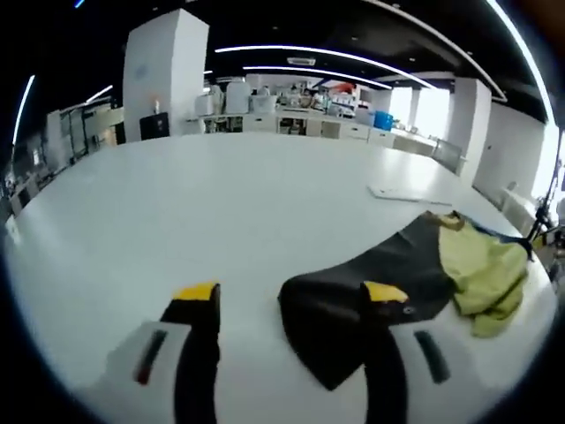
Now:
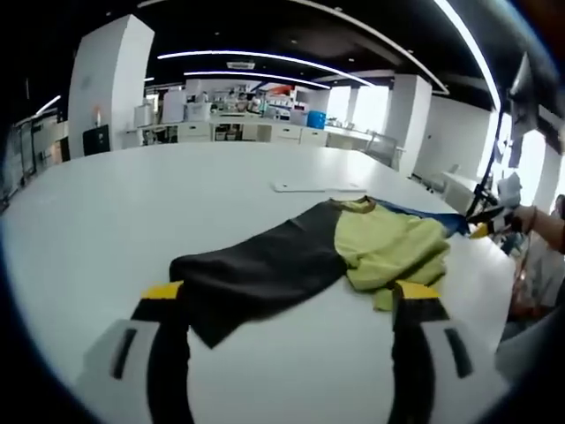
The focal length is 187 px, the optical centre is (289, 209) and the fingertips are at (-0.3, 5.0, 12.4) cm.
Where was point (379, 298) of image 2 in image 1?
[477, 323]
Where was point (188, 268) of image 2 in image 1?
[303, 288]
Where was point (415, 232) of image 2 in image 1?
[506, 257]
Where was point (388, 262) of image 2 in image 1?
[487, 288]
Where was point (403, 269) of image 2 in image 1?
[499, 296]
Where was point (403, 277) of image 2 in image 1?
[496, 304]
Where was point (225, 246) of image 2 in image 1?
[337, 260]
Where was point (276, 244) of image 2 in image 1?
[393, 261]
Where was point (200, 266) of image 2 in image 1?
[319, 286]
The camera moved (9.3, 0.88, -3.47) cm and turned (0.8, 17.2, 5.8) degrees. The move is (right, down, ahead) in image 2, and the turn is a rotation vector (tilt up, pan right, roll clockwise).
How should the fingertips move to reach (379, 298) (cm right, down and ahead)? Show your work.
In image 1: (477, 323)
Lens distortion: too large to triangulate
Depth ≈ 20.7 cm
Right of the camera ≈ 11.9 cm
Down from the camera ≈ 11.8 cm
Offset = (right, down, depth) - fingertips = (11.9, 11.8, 20.7) - (-0.3, 5.0, 12.4) = (12.2, 6.8, 8.3) cm
Would the fingertips close on that exact spot? no
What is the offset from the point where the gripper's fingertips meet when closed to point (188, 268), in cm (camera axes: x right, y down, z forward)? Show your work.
In image 1: (303, 288)
Lens distortion: too large to triangulate
Depth ≈ 18.3 cm
Right of the camera ≈ -11.5 cm
Down from the camera ≈ 6.8 cm
Offset = (right, down, depth) - fingertips = (-11.5, 6.8, 18.3) - (-0.3, 5.0, 12.4) = (-11.2, 1.8, 5.9) cm
Would the fingertips close on that exact spot? no
